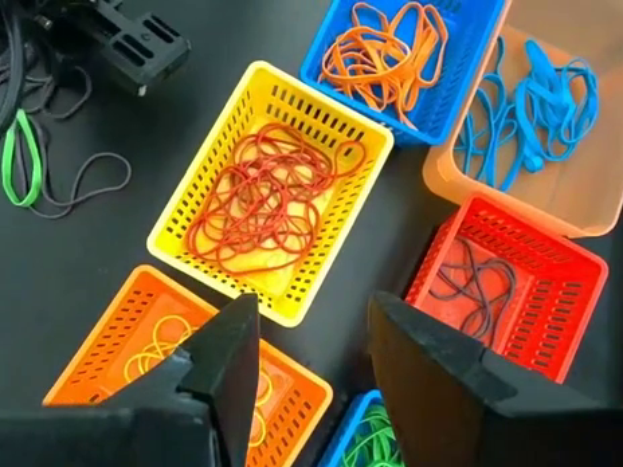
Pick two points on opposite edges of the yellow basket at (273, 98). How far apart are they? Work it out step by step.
True size ≈ 11.3 cm
Opposite edges: (198, 152), (347, 234)
Apparent size = √((347 - 198)² + (234 - 152)²) = 170 px
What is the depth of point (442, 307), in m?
0.35
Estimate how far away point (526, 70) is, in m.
0.37
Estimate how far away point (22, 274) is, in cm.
33.0
